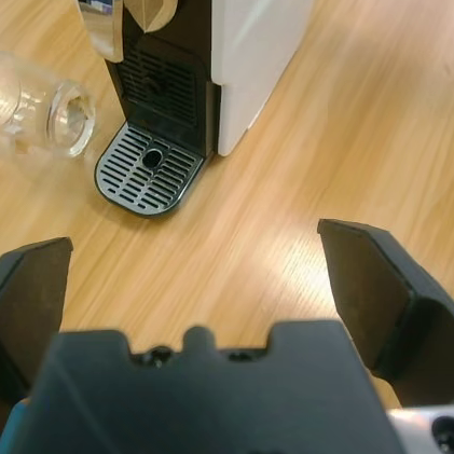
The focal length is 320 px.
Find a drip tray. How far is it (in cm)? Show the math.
Position in the image: (146, 173)
Edge pixels: (104, 154), (185, 192)
Size in the image = √((185 - 104)² + (192 - 154)²) = 89 px
Real size ≈ 8.2 cm
Distance = focal length × real size / size in the image = 320 × 8.2 / 89 = 29.5 cm
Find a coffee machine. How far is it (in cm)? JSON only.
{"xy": [198, 52], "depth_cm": 18.4}
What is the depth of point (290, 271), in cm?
28.2
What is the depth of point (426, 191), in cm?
29.8
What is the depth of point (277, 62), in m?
0.29
